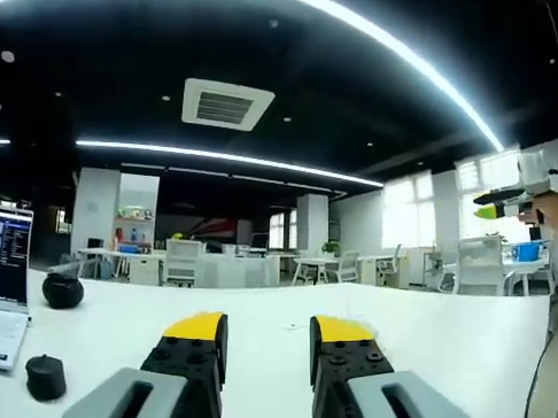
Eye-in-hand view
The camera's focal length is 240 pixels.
more distant of pixel (198, 343) / pixel (193, 91) = pixel (193, 91)
pixel (232, 115) distance to camera (m) = 2.69
camera-to-pixel (466, 234) distance (m) = 3.61
pixel (232, 103) distance to camera (m) = 2.46
depth separation pixel (413, 55) to pixel (55, 239) (m) = 1.90
estimated 3D distance, pixel (413, 55) to pixel (466, 234) (m) = 3.64
point-to-point distance pixel (232, 115)–pixel (232, 103) (m) = 0.25
distance pixel (193, 91) to pixel (198, 343) (m) = 2.57
